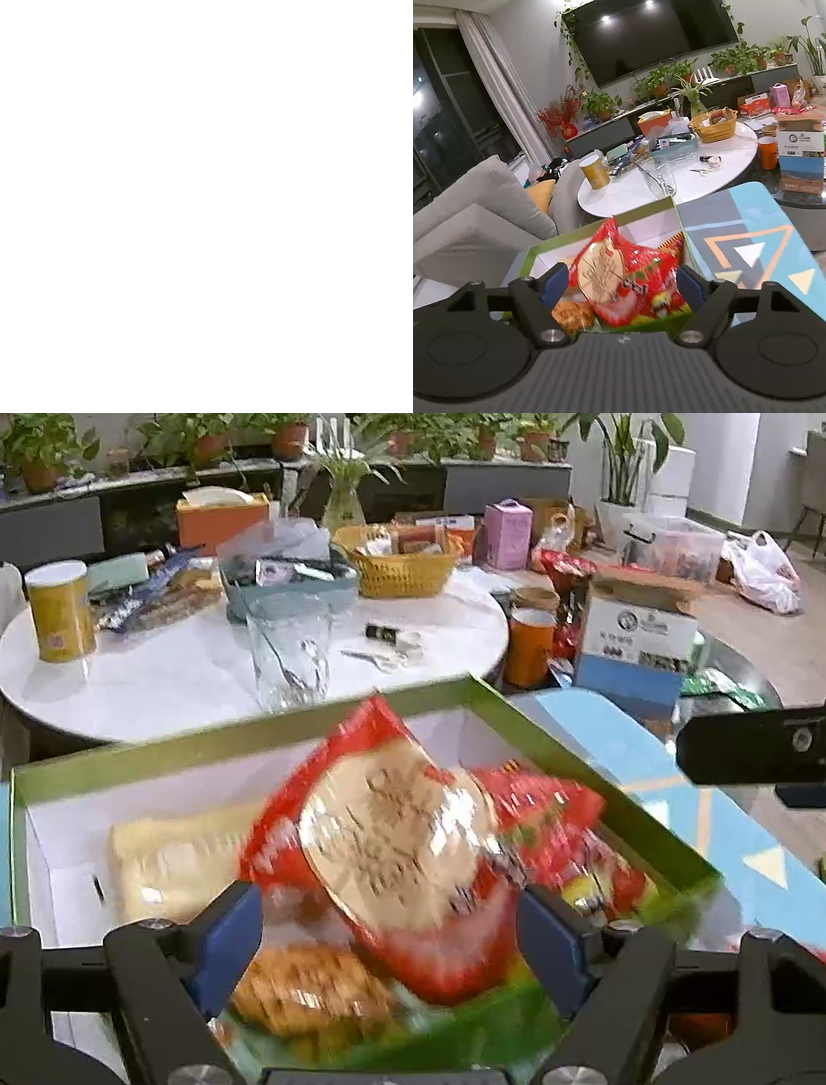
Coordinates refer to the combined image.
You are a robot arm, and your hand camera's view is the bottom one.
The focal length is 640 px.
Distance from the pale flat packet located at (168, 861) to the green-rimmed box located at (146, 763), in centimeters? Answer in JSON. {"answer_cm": 5.7}
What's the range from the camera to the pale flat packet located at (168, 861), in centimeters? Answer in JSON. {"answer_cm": 28.7}
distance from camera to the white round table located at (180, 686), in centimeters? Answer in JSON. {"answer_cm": 70.7}
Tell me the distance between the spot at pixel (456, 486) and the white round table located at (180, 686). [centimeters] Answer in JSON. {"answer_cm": 207.8}
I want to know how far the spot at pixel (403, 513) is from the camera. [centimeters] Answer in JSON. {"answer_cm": 243.4}
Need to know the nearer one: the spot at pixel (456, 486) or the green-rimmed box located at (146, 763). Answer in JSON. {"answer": "green-rimmed box located at (146, 763)"}
